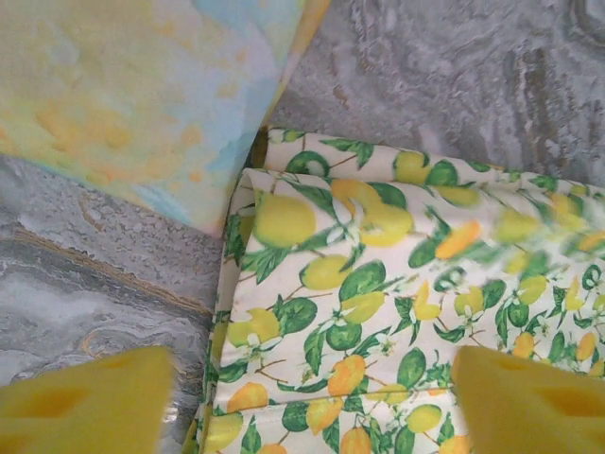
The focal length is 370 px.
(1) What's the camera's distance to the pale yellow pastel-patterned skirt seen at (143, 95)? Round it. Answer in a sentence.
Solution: The range from the camera to the pale yellow pastel-patterned skirt seen at (143, 95) is 12 centimeters.
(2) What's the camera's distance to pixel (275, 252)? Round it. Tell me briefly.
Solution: The range from the camera to pixel (275, 252) is 13 centimeters.
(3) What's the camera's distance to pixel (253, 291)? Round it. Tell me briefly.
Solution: The range from the camera to pixel (253, 291) is 13 centimeters.
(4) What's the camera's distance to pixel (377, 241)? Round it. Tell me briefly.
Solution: The range from the camera to pixel (377, 241) is 14 centimeters.
